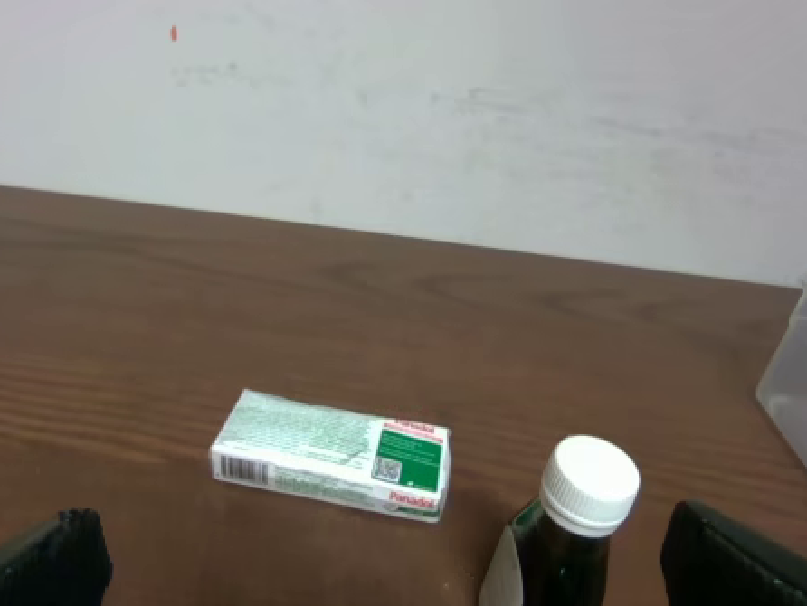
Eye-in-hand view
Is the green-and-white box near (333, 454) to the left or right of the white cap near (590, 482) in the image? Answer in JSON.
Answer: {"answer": "left"}
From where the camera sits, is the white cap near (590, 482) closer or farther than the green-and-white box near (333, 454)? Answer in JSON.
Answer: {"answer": "closer"}
